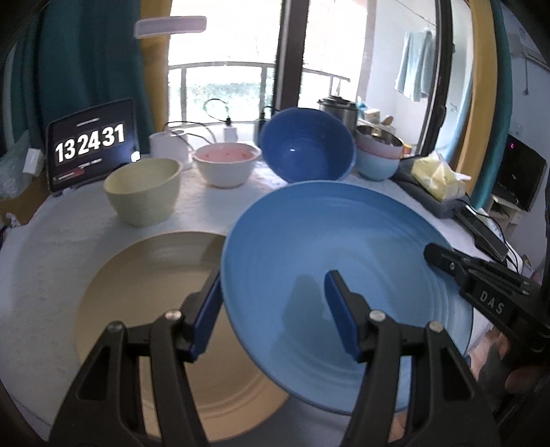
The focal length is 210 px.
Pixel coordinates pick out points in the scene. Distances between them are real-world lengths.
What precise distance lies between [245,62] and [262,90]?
348mm

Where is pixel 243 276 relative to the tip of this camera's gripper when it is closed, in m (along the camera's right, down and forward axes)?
(-0.018, -0.002, -0.008)

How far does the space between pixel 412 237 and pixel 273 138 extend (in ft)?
0.927

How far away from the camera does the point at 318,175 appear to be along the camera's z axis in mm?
389

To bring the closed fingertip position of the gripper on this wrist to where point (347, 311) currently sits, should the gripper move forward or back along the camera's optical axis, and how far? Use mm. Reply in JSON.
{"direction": "back", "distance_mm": 48}

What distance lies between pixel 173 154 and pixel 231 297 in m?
0.413

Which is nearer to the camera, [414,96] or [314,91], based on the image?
[414,96]

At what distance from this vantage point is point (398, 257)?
0.160 metres

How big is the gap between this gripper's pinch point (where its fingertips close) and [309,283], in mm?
27

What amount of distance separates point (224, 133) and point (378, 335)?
447mm

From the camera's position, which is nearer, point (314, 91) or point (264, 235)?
point (264, 235)

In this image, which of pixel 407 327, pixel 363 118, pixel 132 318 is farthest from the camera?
pixel 363 118

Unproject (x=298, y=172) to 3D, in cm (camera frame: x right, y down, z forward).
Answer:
(4.6, -9.3, 38.7)

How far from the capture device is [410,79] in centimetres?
119.0

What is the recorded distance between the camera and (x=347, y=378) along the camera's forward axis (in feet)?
0.277

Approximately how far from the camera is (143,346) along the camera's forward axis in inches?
2.45

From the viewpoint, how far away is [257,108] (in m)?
1.859

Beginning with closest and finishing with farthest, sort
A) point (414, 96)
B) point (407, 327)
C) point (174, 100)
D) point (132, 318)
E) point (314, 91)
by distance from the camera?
point (407, 327), point (132, 318), point (414, 96), point (174, 100), point (314, 91)

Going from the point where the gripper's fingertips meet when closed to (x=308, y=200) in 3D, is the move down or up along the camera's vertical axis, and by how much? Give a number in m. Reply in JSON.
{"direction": "up", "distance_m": 0.053}

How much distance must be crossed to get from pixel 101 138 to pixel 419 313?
23.40 inches

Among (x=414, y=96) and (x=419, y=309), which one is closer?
(x=419, y=309)

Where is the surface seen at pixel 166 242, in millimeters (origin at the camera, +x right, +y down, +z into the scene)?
(-113, 22, 201)

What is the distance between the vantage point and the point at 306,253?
0.155 metres

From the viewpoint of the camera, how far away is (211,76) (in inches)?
60.29

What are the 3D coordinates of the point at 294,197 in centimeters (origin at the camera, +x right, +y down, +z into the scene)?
(1.7, -2.1, 17.5)

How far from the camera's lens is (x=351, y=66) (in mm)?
1745

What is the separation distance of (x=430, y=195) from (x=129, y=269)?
1.742 ft
